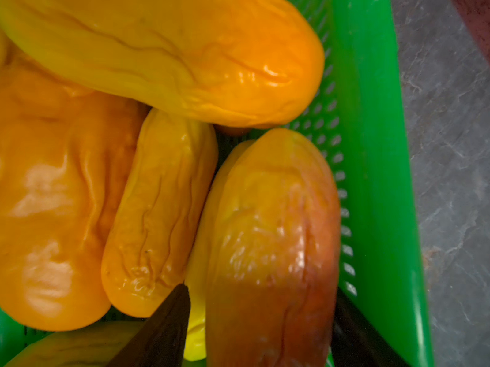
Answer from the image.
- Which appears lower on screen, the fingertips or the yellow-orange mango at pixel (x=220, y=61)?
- The fingertips
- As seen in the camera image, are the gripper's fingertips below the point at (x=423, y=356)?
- No
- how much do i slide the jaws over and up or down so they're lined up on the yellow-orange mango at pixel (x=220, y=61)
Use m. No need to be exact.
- Left 0.01 m and up 0.09 m
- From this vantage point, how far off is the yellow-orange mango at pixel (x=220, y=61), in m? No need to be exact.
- 0.07 m
